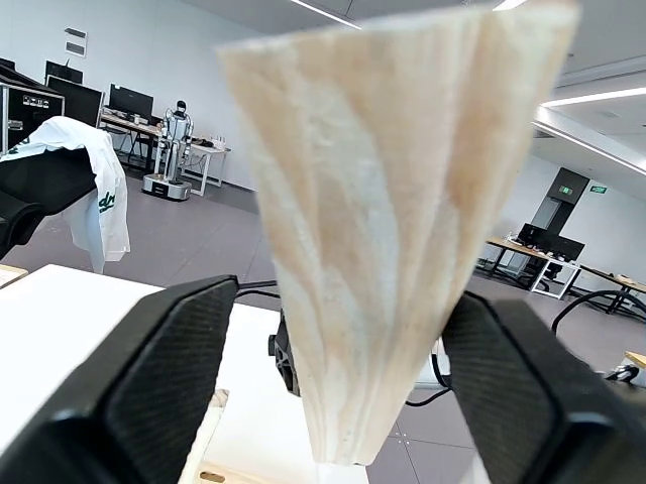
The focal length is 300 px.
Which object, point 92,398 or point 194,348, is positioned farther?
point 194,348

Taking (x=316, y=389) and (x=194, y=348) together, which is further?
(x=316, y=389)

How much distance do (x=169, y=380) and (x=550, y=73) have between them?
89 millimetres

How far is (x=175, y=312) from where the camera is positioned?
0.07 m

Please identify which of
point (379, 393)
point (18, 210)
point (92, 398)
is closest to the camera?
point (92, 398)

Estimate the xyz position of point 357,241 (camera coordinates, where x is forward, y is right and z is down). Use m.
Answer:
(0.056, 0.005, -0.004)

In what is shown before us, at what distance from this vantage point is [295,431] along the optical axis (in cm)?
49.4

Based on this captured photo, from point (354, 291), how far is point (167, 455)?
0.05m

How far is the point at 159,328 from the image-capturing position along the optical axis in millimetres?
62

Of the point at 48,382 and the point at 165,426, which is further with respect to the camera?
the point at 48,382

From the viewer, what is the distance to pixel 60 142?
4.582 ft

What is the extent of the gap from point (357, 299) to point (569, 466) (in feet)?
0.15

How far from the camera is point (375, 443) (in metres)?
0.13

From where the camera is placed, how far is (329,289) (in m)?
0.07

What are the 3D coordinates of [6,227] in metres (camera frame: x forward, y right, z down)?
(1.076, -1.151, -0.132)

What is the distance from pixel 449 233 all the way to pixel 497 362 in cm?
3.0

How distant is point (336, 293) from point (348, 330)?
0.048 feet

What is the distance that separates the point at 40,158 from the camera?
1.39 metres

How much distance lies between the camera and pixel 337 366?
9.3 centimetres

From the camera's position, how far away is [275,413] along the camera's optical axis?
0.51m

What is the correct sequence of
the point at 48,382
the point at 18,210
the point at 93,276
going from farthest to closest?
the point at 18,210
the point at 93,276
the point at 48,382

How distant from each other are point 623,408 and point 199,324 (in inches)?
3.25

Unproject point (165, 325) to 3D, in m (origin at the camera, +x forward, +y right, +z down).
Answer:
(0.063, -0.034, 0.013)
